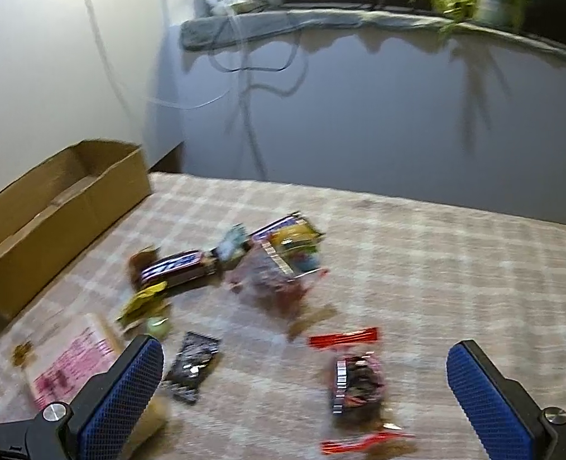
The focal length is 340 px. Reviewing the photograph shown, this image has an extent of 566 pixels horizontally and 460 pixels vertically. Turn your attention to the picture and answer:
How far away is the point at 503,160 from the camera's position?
655mm

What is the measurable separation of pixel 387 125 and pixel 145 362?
2.376 ft

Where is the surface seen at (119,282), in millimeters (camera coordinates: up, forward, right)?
(-49, 299, -157)

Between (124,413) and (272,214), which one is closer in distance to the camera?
(124,413)

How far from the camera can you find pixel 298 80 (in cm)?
71.3

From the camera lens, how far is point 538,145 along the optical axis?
600mm

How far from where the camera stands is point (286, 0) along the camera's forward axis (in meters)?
1.26

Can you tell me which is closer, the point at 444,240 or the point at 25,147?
the point at 444,240

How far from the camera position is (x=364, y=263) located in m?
0.30

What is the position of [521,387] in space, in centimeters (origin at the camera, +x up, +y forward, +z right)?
(-4.1, 6.8, 6.2)

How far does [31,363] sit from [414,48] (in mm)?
762

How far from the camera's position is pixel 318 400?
0.20 m

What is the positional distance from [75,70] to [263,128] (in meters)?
0.46

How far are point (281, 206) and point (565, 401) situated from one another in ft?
1.10

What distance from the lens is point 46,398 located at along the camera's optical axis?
0.17 metres

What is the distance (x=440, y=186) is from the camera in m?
0.75

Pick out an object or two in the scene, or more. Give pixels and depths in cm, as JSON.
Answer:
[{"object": "small black packet", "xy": [193, 365], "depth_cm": 21.7}]

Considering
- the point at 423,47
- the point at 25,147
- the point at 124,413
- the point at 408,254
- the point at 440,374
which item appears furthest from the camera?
the point at 423,47
